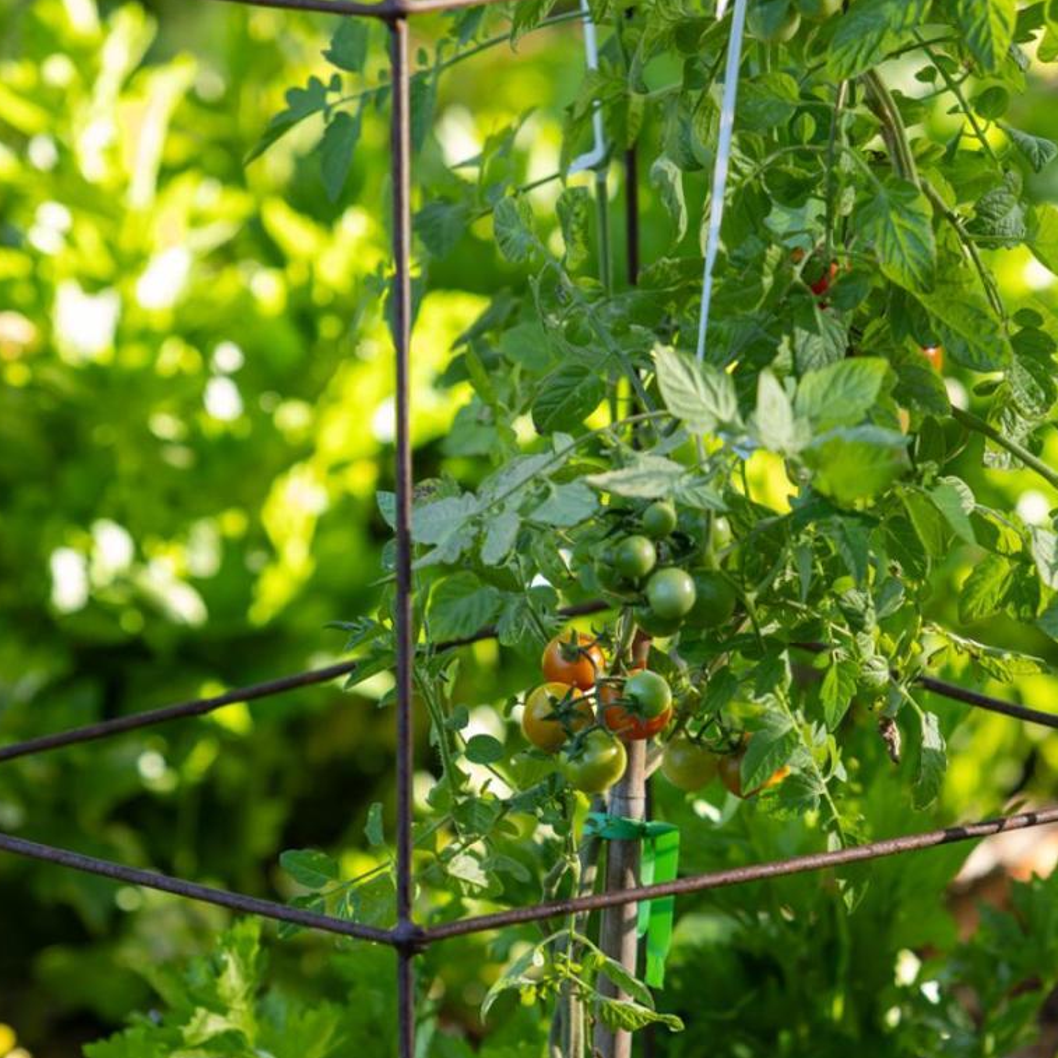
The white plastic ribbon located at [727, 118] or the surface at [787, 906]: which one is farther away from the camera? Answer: surface at [787, 906]
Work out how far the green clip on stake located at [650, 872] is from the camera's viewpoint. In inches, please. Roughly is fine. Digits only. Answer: 61
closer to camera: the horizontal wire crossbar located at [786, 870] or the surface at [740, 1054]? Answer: horizontal wire crossbar located at [786, 870]
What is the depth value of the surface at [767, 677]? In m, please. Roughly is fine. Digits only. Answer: 1.46
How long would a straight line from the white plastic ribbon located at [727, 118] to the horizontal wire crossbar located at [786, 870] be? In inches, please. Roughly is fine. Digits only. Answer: 14
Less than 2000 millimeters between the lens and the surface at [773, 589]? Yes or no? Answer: Yes.
